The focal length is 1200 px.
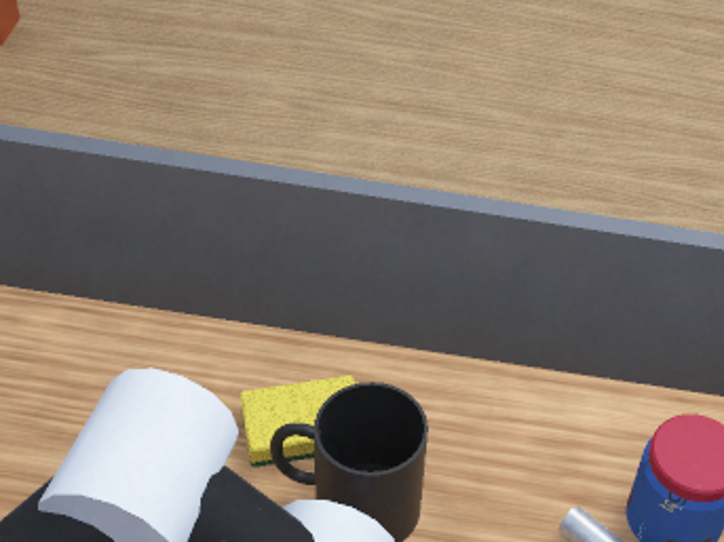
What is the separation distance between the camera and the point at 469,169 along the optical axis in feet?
7.044

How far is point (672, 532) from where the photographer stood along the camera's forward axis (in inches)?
35.92

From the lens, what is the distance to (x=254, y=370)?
1.071m

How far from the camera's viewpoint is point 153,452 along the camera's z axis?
690 millimetres

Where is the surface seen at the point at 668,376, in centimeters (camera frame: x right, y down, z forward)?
(30.4, 10.5, 117.6)

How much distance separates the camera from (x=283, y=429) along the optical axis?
918mm

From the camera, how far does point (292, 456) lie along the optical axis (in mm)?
1003

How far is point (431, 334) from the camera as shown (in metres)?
1.198

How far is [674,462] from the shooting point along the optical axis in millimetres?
889

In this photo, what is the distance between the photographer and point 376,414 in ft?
3.116
